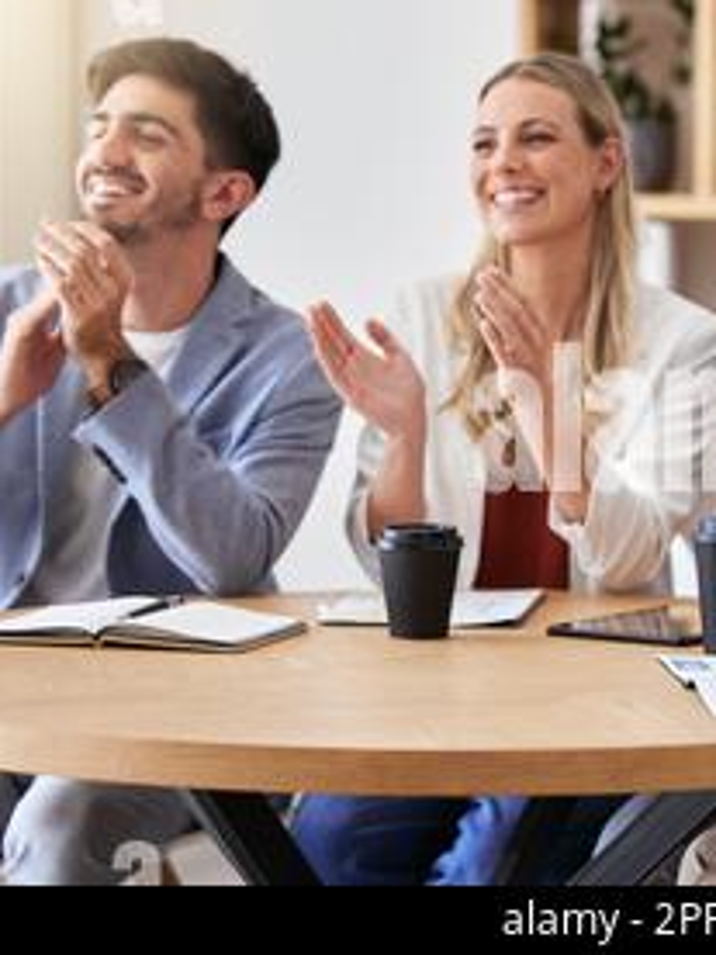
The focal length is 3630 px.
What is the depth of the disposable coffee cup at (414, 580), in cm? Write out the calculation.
Edges: (419, 522), (419, 640)
Physical size ~ 11.5 cm
Apparent size = 640 - 522 = 118 px
Depth = focal length * physical size / apparent size = 3630 * 11.5 / 118 = 353.8 cm
